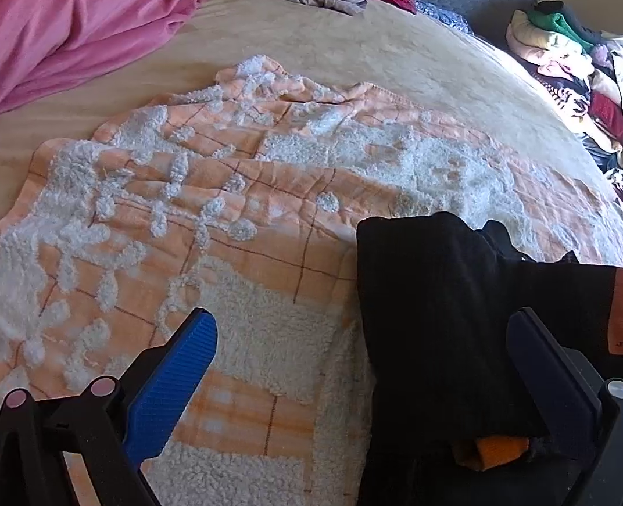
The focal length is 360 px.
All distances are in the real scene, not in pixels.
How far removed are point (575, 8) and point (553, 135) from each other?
5.187 ft

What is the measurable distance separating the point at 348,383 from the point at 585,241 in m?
0.464

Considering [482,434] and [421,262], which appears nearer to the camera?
[482,434]

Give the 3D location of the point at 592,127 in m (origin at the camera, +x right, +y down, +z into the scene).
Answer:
(1.325, -0.573, 1.237)

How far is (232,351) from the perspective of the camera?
211 mm

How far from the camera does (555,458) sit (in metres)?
0.189

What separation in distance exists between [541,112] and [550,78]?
0.650 meters

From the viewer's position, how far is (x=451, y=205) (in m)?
0.364

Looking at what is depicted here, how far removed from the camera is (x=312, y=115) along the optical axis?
389 millimetres

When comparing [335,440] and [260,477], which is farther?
[335,440]

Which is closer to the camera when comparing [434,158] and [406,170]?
[406,170]

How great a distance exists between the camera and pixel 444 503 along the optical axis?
0.539ft

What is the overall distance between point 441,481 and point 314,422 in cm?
8.6

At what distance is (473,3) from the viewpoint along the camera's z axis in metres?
1.411

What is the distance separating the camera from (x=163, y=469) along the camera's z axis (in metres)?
0.156

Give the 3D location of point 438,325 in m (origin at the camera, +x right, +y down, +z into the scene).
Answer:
(0.078, 0.046, 0.211)

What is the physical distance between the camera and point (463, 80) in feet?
2.492
